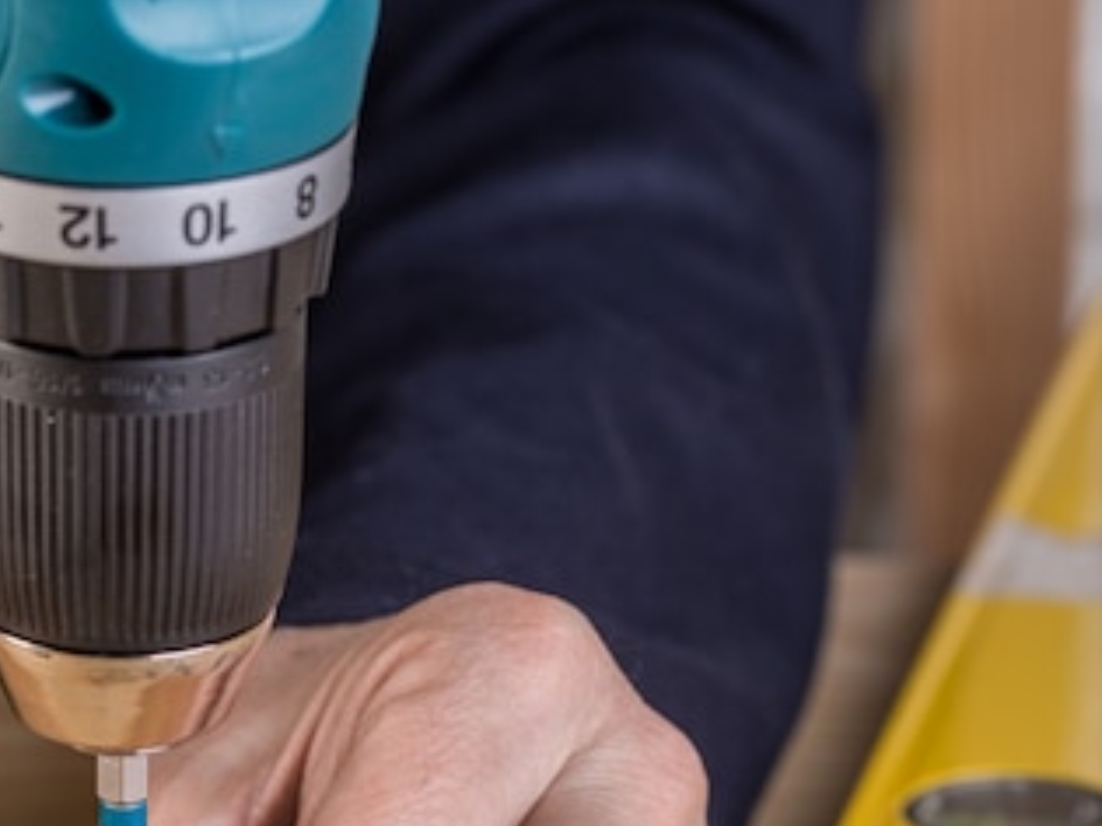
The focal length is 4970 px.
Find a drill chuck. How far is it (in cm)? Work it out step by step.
Location: (124, 523)
Opposite edges: (106, 750), (138, 355)
Apparent size = sqrt((138 - 106)^2 + (750 - 355)^2) = 396 px
Physical size ≈ 4.5 cm
Depth = focal length * physical size / apparent size = 4970 * 4.5 / 396 = 56.5 cm
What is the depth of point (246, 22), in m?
0.534
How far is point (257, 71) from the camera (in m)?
0.537
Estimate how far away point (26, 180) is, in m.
0.543
